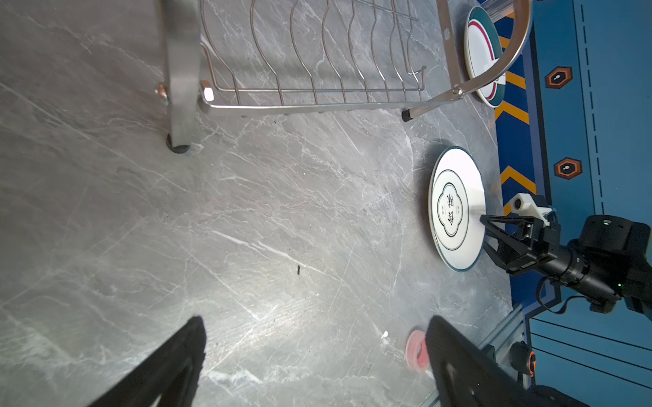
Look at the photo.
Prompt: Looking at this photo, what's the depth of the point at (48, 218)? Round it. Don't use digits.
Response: Fourteen centimetres.

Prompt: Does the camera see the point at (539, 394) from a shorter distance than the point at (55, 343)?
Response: Nope.

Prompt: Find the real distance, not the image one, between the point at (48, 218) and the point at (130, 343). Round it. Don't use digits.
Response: Nine centimetres.

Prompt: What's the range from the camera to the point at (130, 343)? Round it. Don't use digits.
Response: Sixteen centimetres.

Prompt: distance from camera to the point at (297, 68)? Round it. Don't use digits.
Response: Twenty-five centimetres.

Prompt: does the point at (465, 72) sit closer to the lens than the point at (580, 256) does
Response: Nope.

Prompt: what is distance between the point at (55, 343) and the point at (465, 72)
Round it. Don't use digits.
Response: Sixty-seven centimetres.

